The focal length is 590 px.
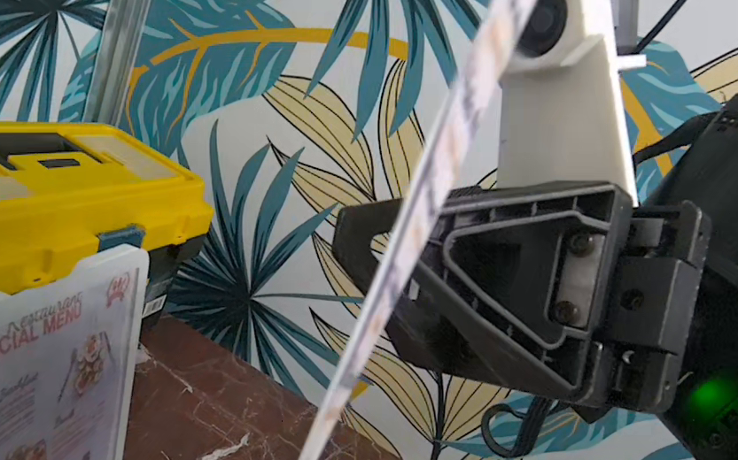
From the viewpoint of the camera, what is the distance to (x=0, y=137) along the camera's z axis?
0.477 meters

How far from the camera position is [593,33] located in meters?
0.239

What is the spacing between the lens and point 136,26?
29.24 inches

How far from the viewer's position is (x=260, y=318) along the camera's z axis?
78.0 cm

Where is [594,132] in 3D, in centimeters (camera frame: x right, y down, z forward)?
(7.3, -2.9, 24.0)

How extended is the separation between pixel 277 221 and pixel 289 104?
0.129 m

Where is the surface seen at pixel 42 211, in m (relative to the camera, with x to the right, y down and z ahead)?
(-0.232, -0.015, 0.392)

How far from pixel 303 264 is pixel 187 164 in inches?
7.64

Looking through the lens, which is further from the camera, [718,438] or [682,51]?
[682,51]

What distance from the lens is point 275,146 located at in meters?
0.741

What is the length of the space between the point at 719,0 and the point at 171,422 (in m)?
0.610

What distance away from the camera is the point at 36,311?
24.2cm

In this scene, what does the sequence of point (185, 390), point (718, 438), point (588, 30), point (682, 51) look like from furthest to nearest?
point (682, 51) > point (185, 390) > point (718, 438) > point (588, 30)

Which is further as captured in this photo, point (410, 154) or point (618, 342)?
point (410, 154)

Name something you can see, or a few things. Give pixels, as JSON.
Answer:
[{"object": "paper", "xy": [435, 198]}]

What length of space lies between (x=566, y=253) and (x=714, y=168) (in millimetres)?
103

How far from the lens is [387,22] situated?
0.700m

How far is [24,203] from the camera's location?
0.391m
